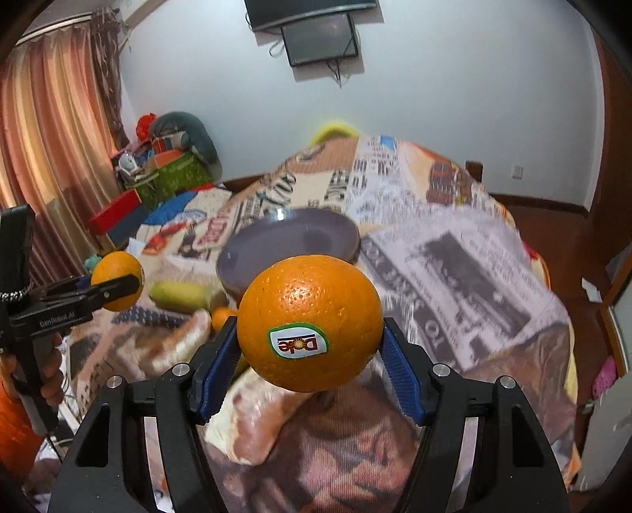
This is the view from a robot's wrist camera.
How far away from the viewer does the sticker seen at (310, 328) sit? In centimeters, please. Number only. 8.3
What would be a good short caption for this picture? Gripper holding an orange above a bed
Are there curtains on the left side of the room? Yes, striped curtains hang on the left.
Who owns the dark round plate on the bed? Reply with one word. Unknown
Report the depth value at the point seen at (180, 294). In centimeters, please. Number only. 26.2
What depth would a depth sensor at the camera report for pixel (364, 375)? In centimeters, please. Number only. 17.6
